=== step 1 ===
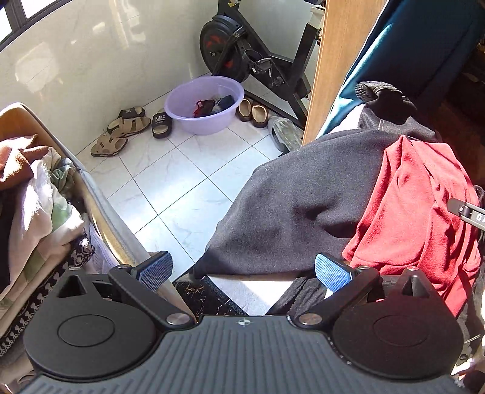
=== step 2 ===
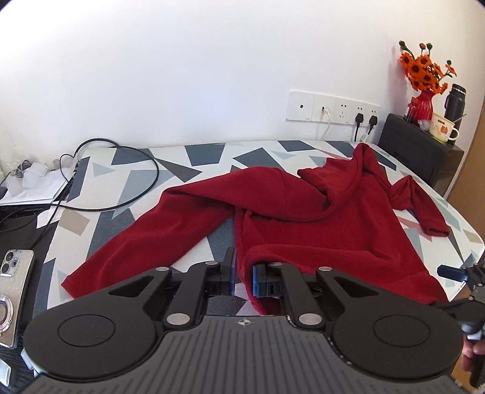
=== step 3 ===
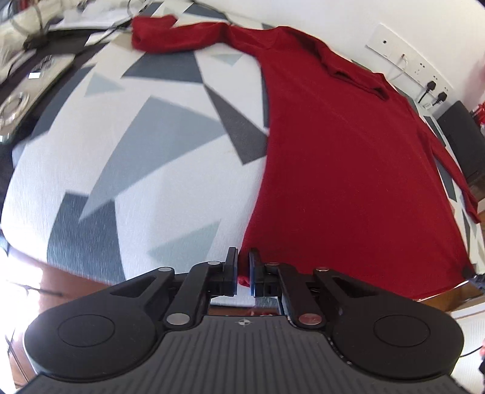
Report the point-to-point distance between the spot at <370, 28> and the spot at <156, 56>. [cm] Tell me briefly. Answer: ~54.9 cm
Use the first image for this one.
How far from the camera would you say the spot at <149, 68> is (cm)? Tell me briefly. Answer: 119.3 cm.
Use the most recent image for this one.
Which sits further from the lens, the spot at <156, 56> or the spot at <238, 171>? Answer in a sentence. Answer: The spot at <156, 56> is the farther one.
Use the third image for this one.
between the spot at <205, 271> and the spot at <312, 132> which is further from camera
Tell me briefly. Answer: Looks like the spot at <312, 132>.
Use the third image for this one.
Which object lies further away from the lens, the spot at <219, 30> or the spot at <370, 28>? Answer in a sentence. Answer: The spot at <370, 28> is deeper.
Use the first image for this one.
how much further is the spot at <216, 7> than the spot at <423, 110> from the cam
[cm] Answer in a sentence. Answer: It's 73.7 cm deeper.
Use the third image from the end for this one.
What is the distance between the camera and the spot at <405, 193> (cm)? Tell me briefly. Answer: Looks like 25.8 cm.
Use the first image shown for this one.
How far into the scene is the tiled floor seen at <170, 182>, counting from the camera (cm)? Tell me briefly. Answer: Roughly 106.2 cm from the viewpoint.
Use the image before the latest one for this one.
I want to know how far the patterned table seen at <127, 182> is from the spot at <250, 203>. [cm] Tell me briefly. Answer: Looks like 25.2 cm.
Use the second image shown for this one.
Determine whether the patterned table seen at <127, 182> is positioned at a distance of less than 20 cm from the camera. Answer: no
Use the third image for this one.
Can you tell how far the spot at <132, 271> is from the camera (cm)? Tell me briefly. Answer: Roughly 14.2 cm.
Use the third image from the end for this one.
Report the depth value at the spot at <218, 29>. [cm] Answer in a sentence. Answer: The camera is 102.1 cm from the spot at <218, 29>.
